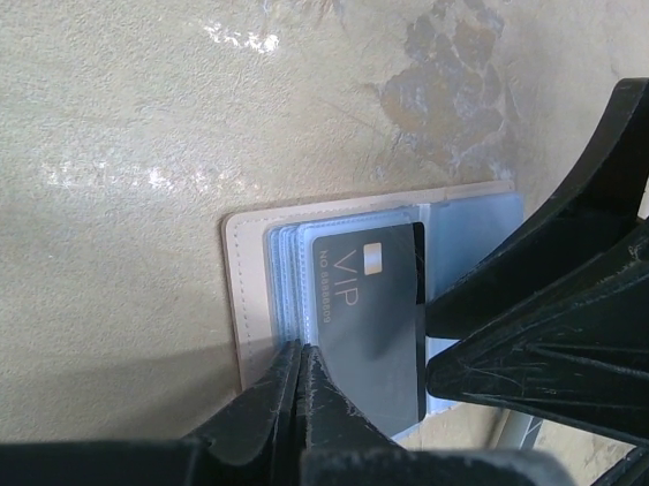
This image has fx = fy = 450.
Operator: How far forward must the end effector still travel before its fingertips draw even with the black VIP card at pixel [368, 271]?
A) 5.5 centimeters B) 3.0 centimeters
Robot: B)
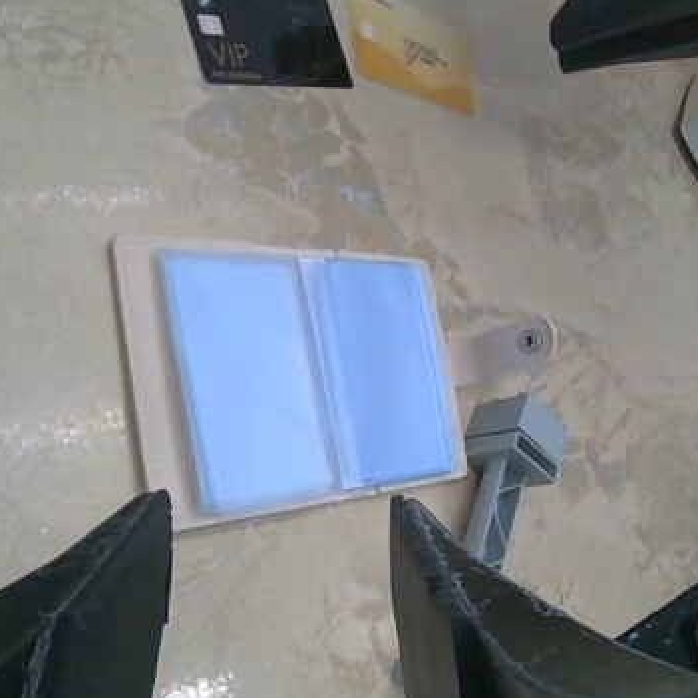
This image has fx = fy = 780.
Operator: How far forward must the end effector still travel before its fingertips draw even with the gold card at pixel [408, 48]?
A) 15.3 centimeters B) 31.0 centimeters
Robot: B)
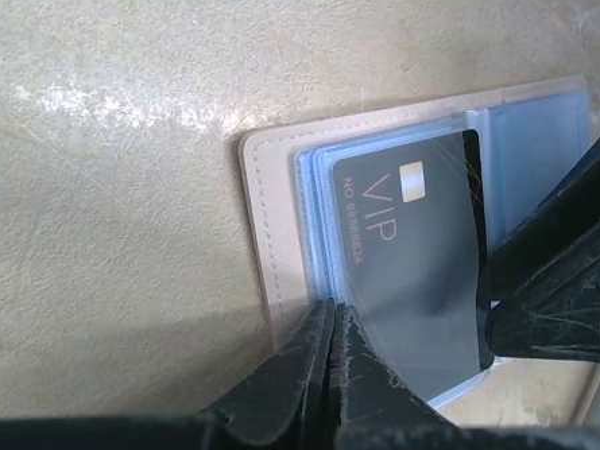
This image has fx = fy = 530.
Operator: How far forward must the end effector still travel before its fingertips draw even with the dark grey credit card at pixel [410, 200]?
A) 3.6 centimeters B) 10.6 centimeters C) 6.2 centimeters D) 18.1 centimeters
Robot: A)
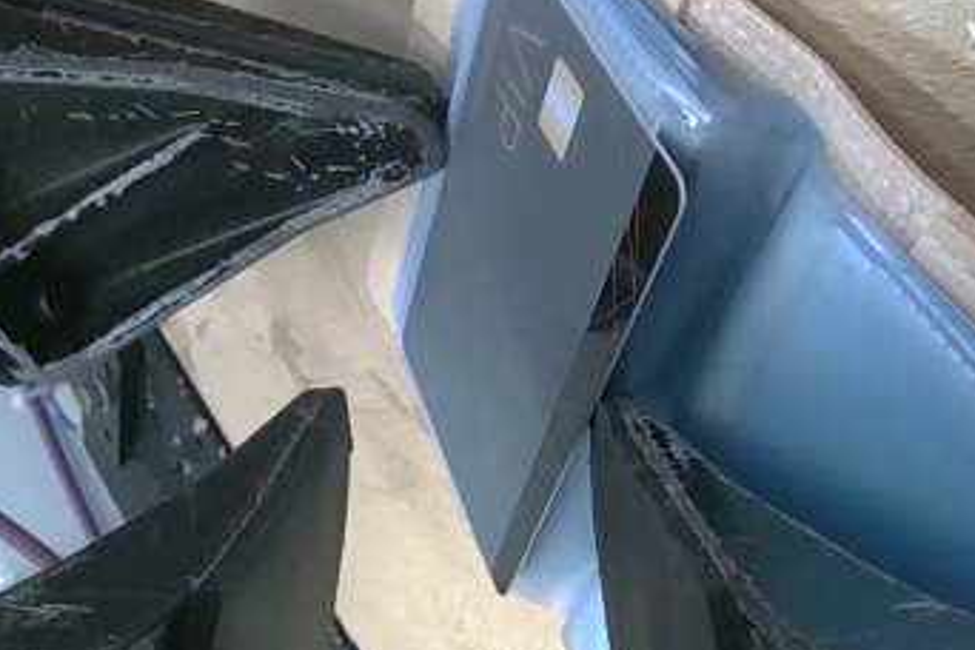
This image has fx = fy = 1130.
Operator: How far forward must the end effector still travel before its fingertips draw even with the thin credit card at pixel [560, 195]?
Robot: 1.6 centimeters
